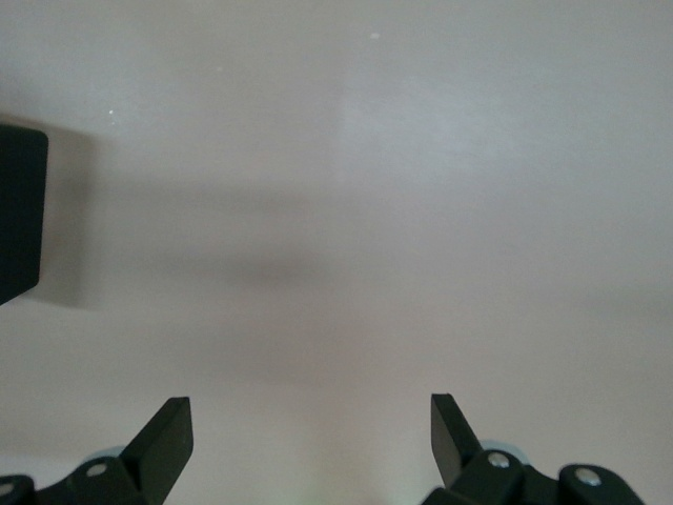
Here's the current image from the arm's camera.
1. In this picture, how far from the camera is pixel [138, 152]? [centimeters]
53.7
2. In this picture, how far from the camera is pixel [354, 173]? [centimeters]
53.4
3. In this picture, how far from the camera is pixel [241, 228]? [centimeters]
55.6
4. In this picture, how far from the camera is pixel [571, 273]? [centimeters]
55.3
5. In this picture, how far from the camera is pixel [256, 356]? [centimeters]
59.8
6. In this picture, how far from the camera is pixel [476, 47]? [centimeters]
49.4
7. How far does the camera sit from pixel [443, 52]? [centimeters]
49.7
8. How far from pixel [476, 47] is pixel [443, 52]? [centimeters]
4.1
